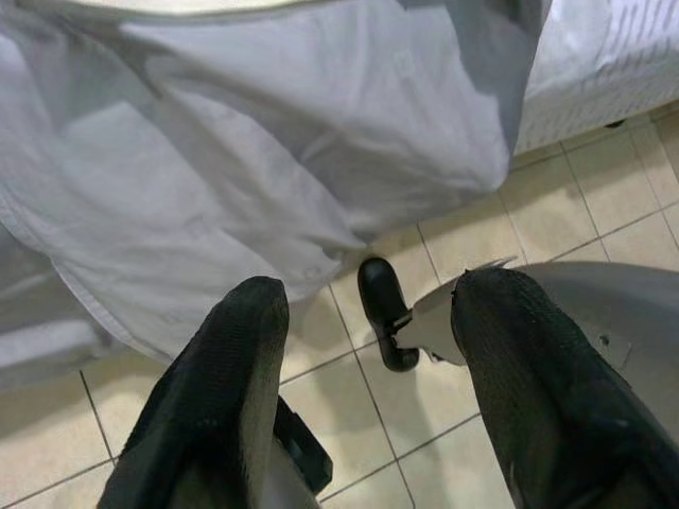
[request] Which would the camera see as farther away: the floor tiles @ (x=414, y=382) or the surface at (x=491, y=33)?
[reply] The floor tiles @ (x=414, y=382).
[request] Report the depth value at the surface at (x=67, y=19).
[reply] 13.6 cm.
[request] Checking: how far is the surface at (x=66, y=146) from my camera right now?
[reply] 16.1 cm.
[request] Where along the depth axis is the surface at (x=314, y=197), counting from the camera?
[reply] 19.9 cm.
